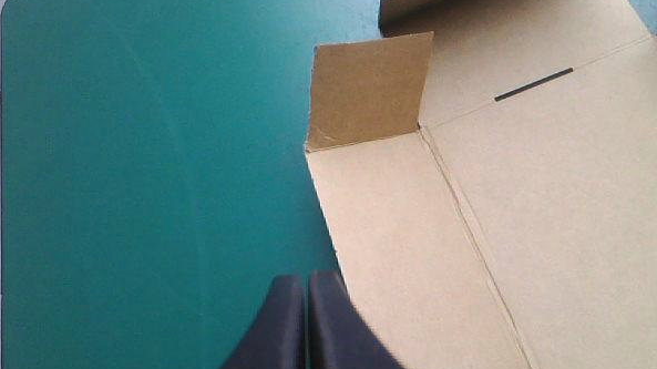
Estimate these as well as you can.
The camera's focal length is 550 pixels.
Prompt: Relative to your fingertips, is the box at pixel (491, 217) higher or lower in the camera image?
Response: higher

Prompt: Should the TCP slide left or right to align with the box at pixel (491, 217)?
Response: right

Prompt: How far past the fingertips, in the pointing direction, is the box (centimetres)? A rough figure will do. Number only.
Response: 25

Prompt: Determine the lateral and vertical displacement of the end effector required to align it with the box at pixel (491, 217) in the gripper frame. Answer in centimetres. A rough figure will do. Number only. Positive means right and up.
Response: (14, -10)

